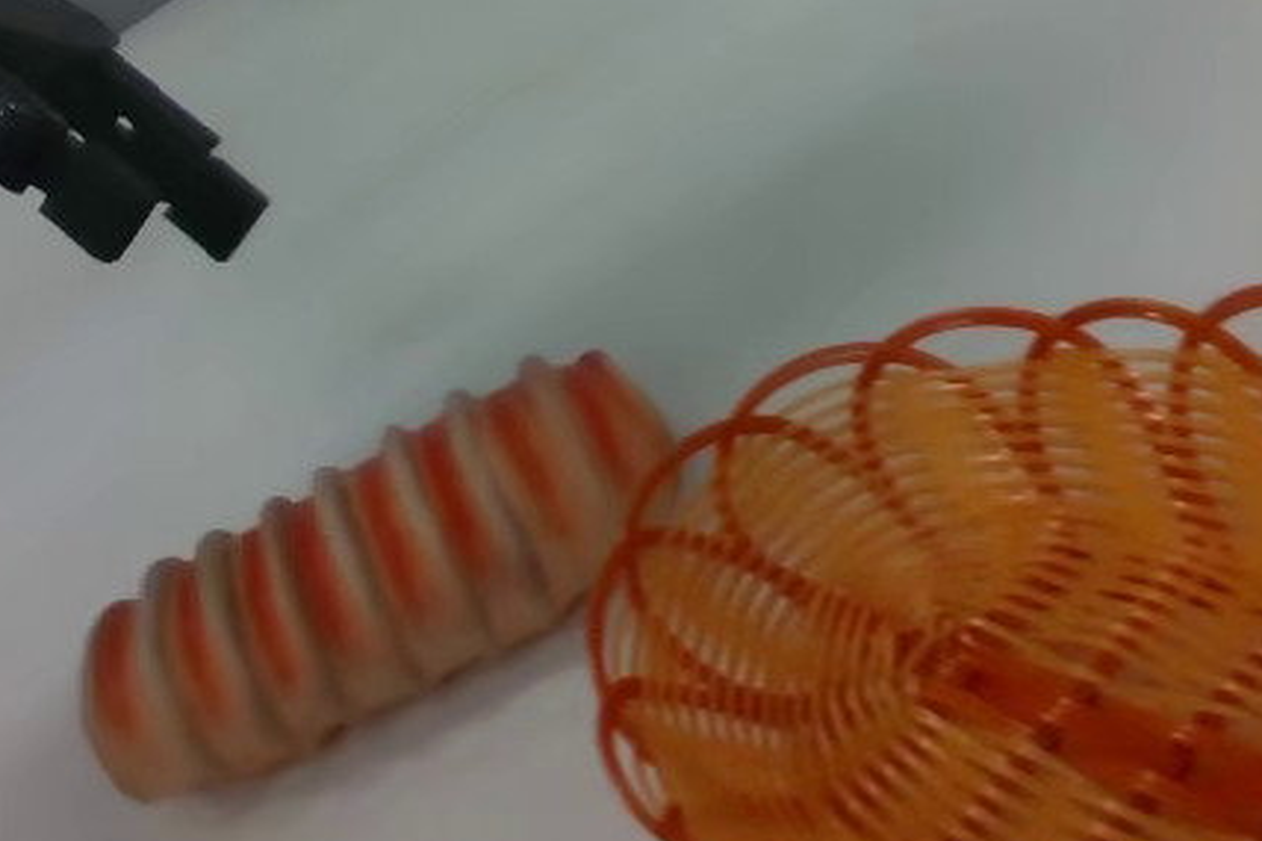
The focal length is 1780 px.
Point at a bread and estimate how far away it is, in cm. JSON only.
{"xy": [367, 570], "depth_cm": 38.3}
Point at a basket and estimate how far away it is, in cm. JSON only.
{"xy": [1068, 600], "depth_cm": 32.9}
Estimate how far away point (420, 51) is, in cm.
70.2
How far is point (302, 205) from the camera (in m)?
0.63
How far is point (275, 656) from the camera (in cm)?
37.9
